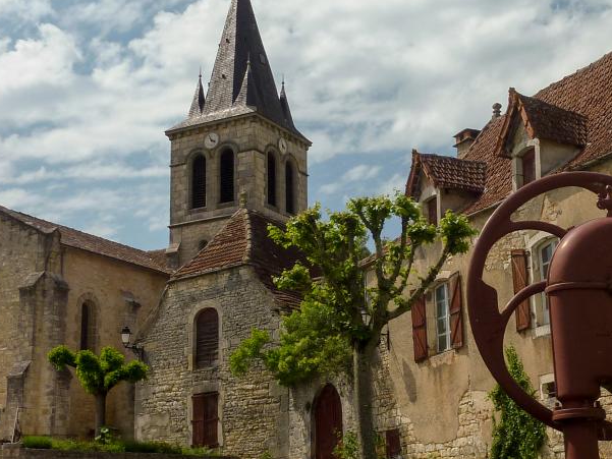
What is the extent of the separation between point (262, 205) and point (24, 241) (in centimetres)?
1308

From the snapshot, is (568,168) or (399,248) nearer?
(399,248)

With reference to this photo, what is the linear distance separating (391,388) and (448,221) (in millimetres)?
9675

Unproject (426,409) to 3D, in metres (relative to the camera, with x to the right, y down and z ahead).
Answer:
(2.75, 4.13, 21.82)

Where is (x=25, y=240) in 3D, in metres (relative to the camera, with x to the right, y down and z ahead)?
(-9.91, 0.41, 35.74)

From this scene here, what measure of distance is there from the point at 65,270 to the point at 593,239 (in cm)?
3409

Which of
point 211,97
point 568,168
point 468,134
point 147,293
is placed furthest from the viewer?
point 211,97

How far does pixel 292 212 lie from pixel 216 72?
831 centimetres

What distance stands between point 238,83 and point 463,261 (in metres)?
29.8

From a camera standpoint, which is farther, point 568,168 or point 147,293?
point 147,293

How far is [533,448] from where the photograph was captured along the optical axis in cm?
1766

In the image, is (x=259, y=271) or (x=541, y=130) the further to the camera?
(x=259, y=271)

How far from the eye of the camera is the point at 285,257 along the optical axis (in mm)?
30490

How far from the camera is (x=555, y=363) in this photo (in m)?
3.14

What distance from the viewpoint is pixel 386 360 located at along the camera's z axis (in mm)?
23978

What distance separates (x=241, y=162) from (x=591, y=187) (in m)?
43.1

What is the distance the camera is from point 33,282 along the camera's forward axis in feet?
114

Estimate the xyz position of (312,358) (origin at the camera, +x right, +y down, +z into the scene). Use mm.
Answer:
(149, 2930, 21890)

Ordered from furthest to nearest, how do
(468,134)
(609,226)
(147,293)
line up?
(147,293) > (468,134) > (609,226)

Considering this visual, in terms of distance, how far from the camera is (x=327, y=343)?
22058mm

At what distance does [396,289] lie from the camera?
15.7m

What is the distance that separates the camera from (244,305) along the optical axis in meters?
28.1

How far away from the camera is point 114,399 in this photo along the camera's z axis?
36513mm
